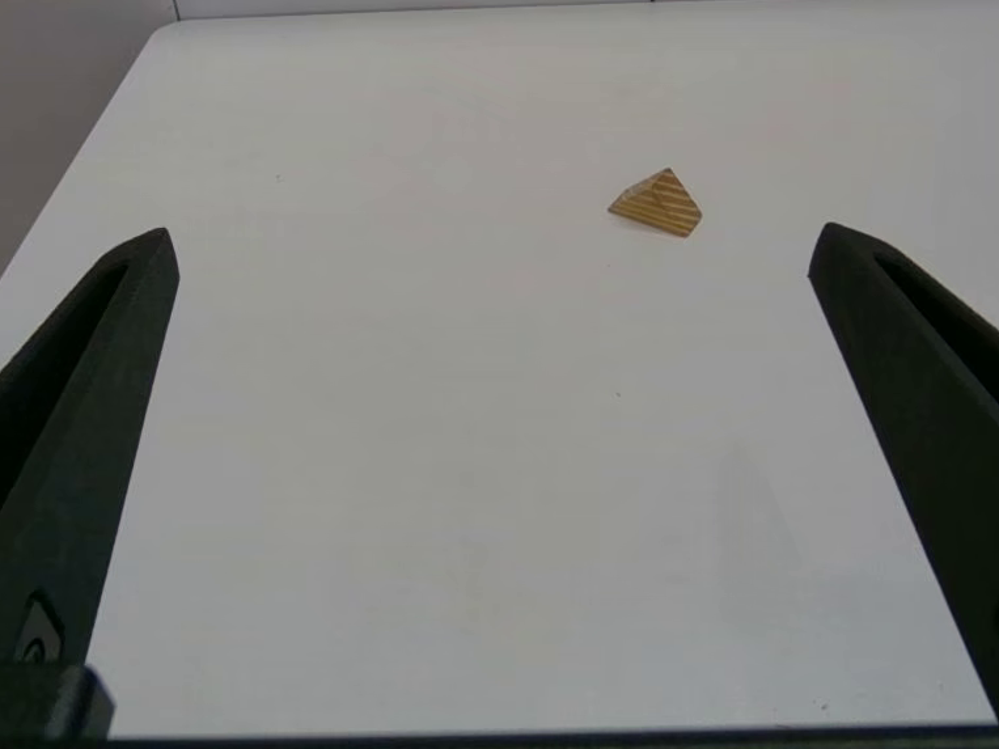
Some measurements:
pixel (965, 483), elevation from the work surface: 0.215 metres
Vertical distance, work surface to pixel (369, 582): 0.000 metres
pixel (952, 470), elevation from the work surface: 0.214 metres
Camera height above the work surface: 0.288 metres
